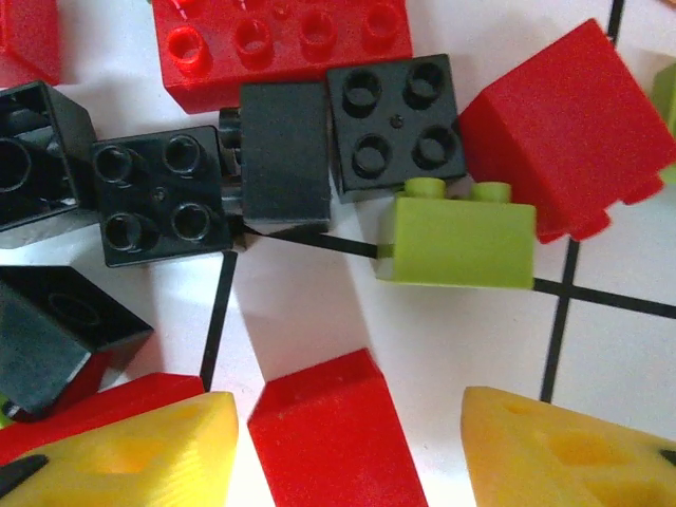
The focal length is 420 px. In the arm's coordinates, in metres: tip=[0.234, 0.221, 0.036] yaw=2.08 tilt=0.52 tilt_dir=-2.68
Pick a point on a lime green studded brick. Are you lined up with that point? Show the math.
Lime green studded brick: pixel (454, 238)
Going straight down, the gripper lands at: (346, 412)
Gap right in the picture ≈ 0.024 m
Gap up in the picture ≈ 0.038 m
Picture right, in the arm's axes = (cos(yaw), sin(yaw)) = (cos(2.08), sin(2.08)) = (-0.487, 0.873)
Picture up, in the arm's axes = (-sin(yaw), cos(yaw)) = (-0.873, -0.487)
Move = gap right × picture right + gap up × picture up = 0.024 × (-0.487, 0.873) + 0.038 × (-0.873, -0.487) = (-0.045, 0.002) m
Target = tip + move = (0.234, 0.221) + (-0.045, 0.002) = (0.189, 0.223) m
Distance to move = √((-0.045)² + 0.002²) = 0.045 m
Lined up (within 0.02 m)? 0.045 ≥ 0.02, so no
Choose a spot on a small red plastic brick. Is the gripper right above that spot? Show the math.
Small red plastic brick: pixel (317, 444)
Going straight down, the gripper lands at: (346, 412)
Gap right in the picture ≈ -0.007 m
Gap up in the picture ≈ -0.006 m
Picture right, in the arm's axes = (cos(yaw), sin(yaw)) = (cos(2.08), sin(2.08)) = (-0.487, 0.873)
Picture up, in the arm's axes = (-sin(yaw), cos(yaw)) = (-0.873, -0.487)
Move = gap right × picture right + gap up × picture up = -0.007 × (-0.487, 0.873) + (-0.006) × (-0.873, -0.487) = (0.009, -0.003) m
Target = tip + move = (0.234, 0.221) + (0.009, -0.003) = (0.243, 0.218) m
Distance to move = √(0.009² + (-0.003)²) = 0.009 m
Lined up (within 0.02 m)? 0.009 < 0.02, so yes
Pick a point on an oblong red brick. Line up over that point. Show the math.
Oblong red brick: pixel (285, 42)
Going straight down, the gripper lands at: (346, 412)
Gap right in the picture ≈ -0.014 m
Gap up in the picture ≈ 0.089 m
Picture right, in the arm's axes = (cos(yaw), sin(yaw)) = (cos(2.08), sin(2.08)) = (-0.487, 0.873)
Picture up, in the arm's axes = (-sin(yaw), cos(yaw)) = (-0.873, -0.487)
Move = gap right × picture right + gap up × picture up = -0.014 × (-0.487, 0.873) + 0.089 × (-0.873, -0.487) = (-0.071, -0.056) m
Target = tip + move = (0.234, 0.221) + (-0.071, -0.056) = (0.163, 0.165) m
Distance to move = √((-0.071)² + (-0.056)²) = 0.090 m
Already lined up (within 0.02 m)? 0.090 ≥ 0.02, so no
